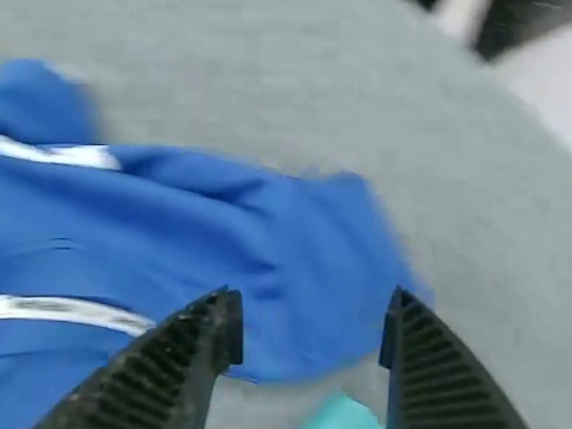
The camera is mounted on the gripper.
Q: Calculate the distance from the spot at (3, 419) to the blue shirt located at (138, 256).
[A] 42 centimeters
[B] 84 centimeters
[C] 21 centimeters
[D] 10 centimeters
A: [D] 10 centimeters
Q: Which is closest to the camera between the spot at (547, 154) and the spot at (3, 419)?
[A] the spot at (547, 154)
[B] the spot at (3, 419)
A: [B] the spot at (3, 419)
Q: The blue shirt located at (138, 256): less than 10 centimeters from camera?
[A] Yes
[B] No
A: [B] No
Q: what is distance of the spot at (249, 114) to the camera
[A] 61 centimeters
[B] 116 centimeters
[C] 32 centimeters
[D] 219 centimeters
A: [C] 32 centimeters
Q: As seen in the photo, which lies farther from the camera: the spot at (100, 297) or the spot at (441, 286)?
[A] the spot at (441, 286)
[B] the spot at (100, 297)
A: [A] the spot at (441, 286)
